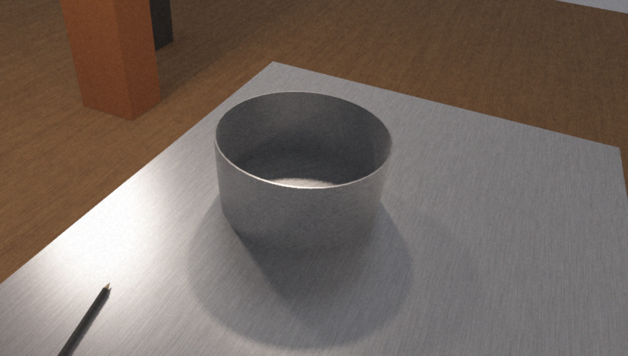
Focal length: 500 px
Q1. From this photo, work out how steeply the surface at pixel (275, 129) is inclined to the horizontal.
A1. 87 degrees.

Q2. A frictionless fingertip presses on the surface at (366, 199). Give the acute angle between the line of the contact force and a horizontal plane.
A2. 2 degrees.

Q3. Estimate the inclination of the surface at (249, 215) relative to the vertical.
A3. 3 degrees.

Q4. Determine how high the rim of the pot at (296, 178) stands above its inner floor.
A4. 10.8 cm.

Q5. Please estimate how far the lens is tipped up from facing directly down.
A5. 53 degrees.

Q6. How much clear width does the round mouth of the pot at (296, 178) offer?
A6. 24.3 cm.

